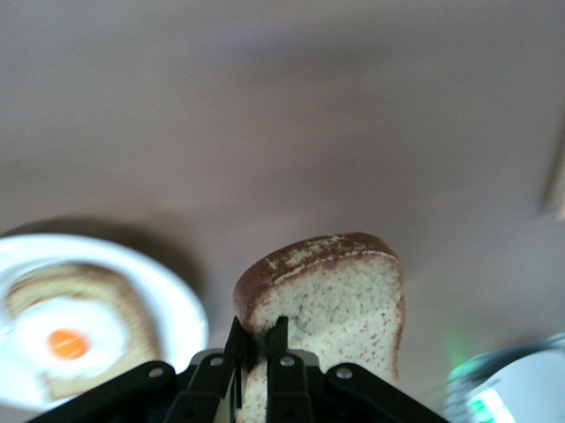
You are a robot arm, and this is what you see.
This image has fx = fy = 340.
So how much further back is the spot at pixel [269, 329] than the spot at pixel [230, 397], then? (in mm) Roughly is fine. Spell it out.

thirty millimetres

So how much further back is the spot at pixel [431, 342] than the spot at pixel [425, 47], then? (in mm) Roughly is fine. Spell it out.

one hundred ninety-seven millimetres

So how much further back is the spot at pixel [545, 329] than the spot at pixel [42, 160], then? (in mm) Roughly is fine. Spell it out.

two hundred twenty-one millimetres

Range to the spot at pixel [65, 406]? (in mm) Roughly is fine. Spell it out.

ninety-five millimetres

